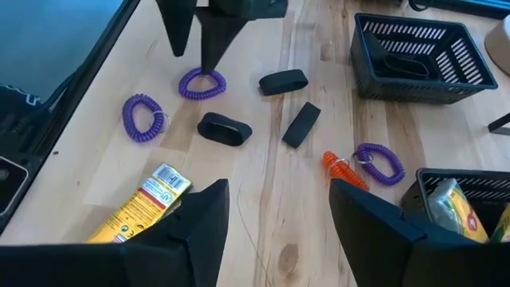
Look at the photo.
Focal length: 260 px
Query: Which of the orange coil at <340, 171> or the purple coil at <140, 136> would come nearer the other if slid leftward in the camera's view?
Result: The orange coil.
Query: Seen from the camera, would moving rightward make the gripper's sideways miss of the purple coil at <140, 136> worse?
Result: Yes.
